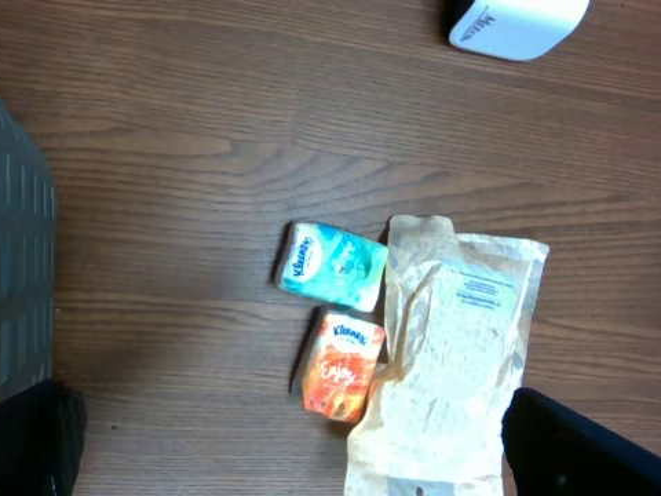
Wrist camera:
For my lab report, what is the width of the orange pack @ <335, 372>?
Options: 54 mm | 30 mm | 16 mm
54 mm
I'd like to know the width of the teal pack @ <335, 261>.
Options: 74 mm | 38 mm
74 mm
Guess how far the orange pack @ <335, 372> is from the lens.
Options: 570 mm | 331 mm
331 mm
